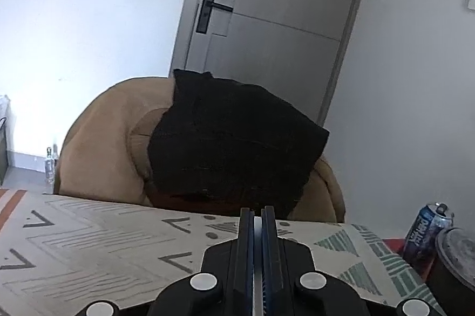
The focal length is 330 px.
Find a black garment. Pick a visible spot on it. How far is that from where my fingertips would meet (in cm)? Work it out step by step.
Where the fingertips would meet: at (252, 220), depth: about 13.1 cm
Black garment: at (228, 142), depth: about 54.2 cm
Forward = object depth - fingertip depth = 54.2 - 13.1 = 41.1 cm
Right of the fingertips: about -4.1 cm
Down from the fingertips: about -2.1 cm
Distance = sqrt(forward^2 + right^2 + down^2) = sqrt(41.1^2 + (-4.1)^2 + (-2.1)^2) = 41.4 cm
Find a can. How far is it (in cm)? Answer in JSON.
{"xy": [435, 217], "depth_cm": 45.1}
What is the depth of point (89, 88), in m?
1.51
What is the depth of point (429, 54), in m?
1.12
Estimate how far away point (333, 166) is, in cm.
171.2
